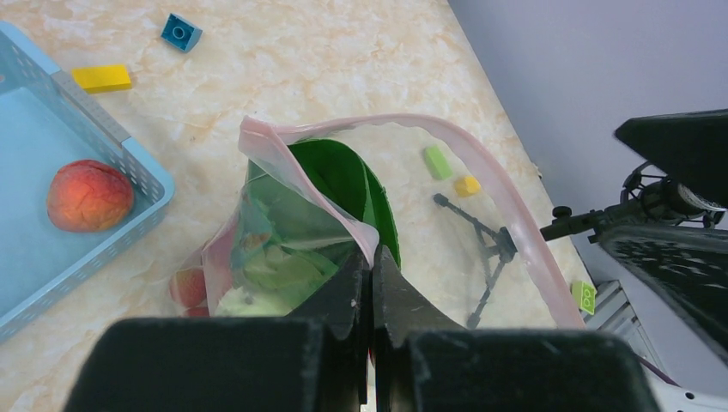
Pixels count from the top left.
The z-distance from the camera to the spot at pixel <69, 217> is 315 mm.
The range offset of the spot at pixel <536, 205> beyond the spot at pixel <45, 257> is 336 mm.
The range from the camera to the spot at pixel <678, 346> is 659 mm.
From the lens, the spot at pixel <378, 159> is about 546 mm away.
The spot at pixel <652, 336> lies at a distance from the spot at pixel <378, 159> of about 622 mm.
